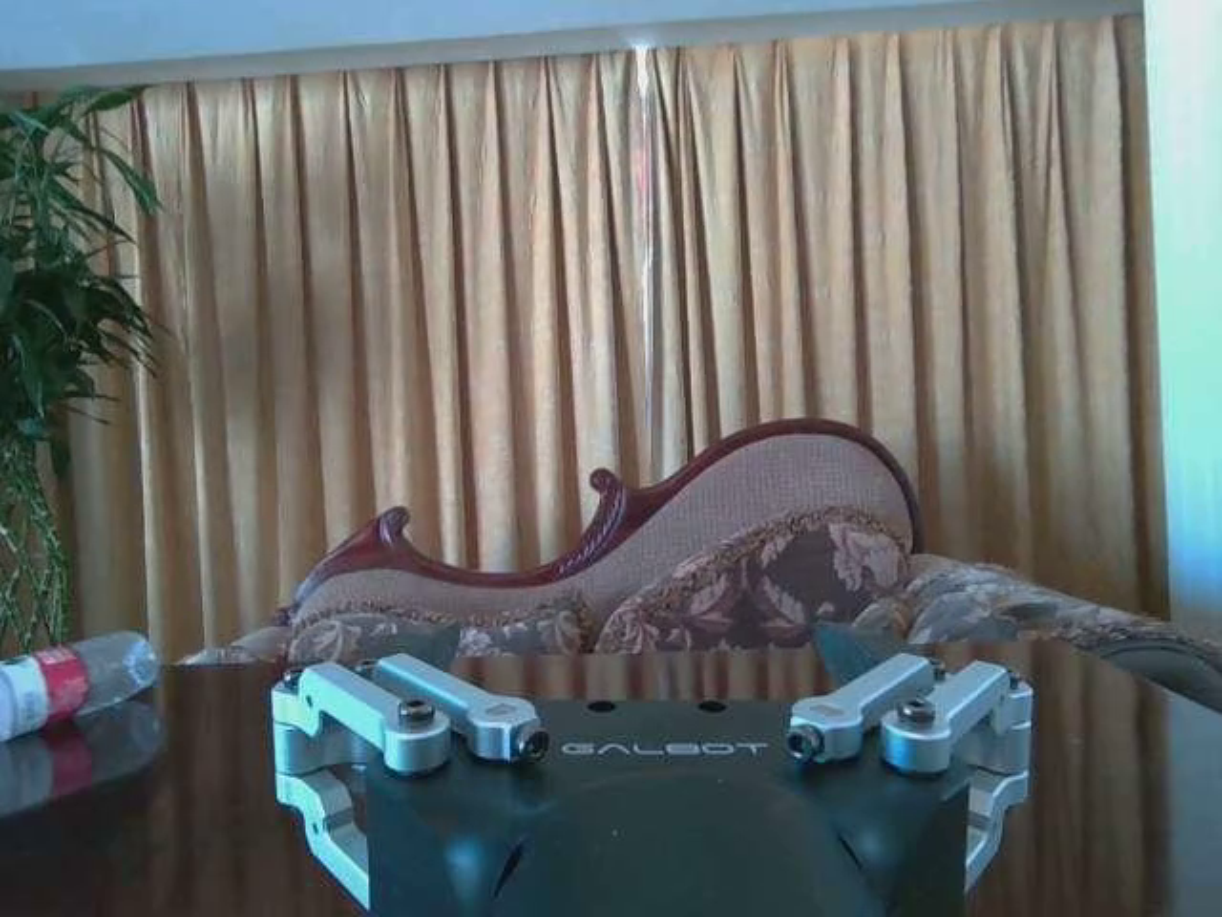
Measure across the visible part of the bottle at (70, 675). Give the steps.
Actual span ≈ 6.2 cm
Opposite edges: (61, 647), (83, 714)
Span in pixels = sqrt((83 - 61)^2 + (714 - 647)^2) = 71 px
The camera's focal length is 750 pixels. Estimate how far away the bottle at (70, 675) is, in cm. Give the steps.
Distance = focal length * actual span / span in pixels = 750 * 6.2 / 71 = 65.5 cm
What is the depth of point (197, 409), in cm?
257.5
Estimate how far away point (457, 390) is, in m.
2.54
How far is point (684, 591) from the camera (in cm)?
170.3
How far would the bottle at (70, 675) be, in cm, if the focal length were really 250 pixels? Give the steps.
Distance = focal length * actual span / span in pixels = 250 * 6.2 / 71 = 21.8 cm
